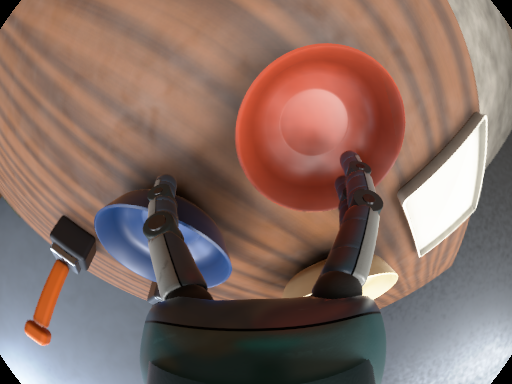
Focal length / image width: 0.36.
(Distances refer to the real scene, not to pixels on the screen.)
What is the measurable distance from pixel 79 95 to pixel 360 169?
233 millimetres

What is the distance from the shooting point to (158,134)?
0.130m

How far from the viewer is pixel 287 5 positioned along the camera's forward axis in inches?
2.86

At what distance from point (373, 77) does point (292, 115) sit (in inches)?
2.42

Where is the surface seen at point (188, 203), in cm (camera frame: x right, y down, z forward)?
(-5.6, 1.0, 14.5)

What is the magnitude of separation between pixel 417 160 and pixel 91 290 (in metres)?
2.747

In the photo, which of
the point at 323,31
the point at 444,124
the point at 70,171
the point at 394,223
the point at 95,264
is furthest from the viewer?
the point at 95,264

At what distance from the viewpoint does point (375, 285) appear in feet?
0.837

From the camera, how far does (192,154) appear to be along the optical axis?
14.4cm

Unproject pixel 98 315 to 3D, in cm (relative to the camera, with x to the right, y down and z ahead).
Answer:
(-183.8, 144.1, 120.4)

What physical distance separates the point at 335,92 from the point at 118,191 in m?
0.230

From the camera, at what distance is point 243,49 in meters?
0.094

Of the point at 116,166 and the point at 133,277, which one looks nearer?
the point at 116,166

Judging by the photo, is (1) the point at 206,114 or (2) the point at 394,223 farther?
(2) the point at 394,223

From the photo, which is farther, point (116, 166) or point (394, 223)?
point (394, 223)

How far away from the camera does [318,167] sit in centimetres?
14.0

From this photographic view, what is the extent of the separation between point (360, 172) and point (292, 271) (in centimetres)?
23.8

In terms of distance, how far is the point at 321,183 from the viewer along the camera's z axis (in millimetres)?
140

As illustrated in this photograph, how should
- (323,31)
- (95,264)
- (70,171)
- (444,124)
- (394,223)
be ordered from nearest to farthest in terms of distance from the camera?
(323,31)
(444,124)
(70,171)
(394,223)
(95,264)

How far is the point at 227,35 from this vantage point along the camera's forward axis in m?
0.087

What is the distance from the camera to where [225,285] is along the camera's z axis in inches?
12.30

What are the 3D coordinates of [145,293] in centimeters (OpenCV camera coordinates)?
(-31.5, 28.9, 39.9)

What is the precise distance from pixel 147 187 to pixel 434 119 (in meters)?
0.307
